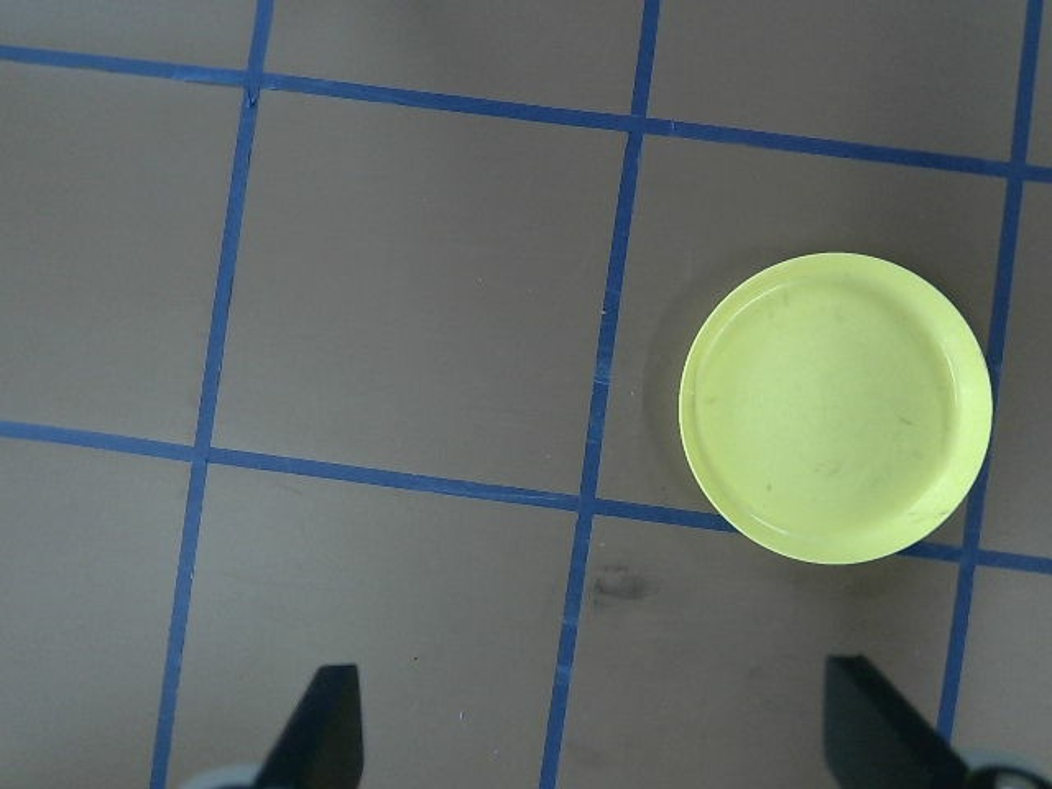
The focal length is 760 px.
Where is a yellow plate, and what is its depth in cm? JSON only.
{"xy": [839, 406], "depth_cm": 46.5}
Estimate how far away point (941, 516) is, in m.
0.45
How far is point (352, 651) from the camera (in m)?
0.48
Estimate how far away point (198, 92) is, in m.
0.48
